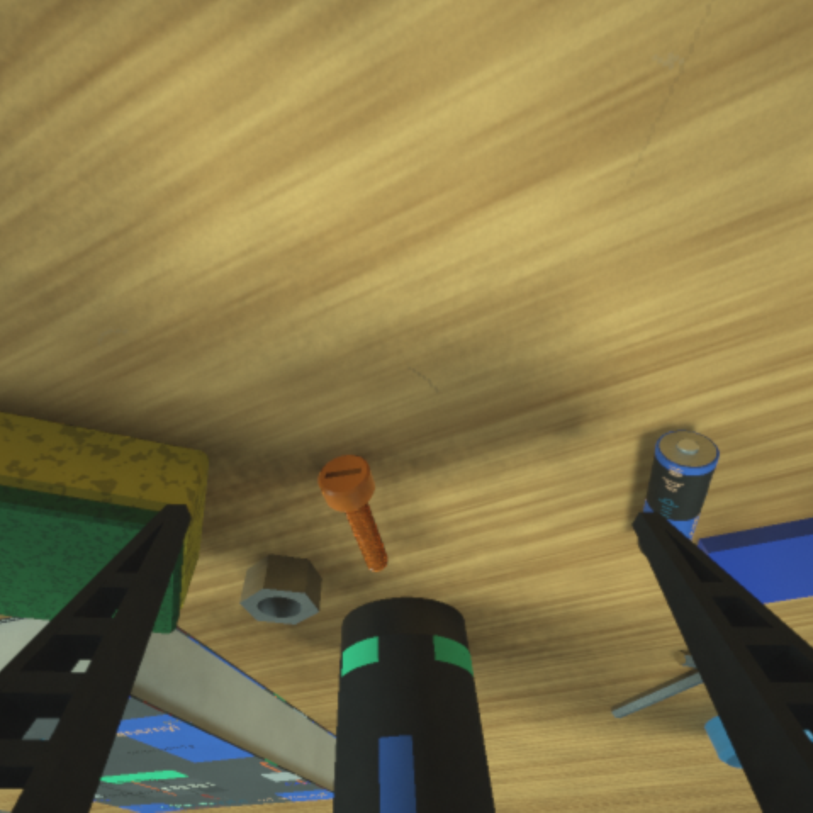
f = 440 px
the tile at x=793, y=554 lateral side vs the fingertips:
right
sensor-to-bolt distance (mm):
120
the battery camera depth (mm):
119
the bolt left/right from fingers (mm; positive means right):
-15
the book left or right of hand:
left
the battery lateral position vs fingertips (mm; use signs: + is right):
73
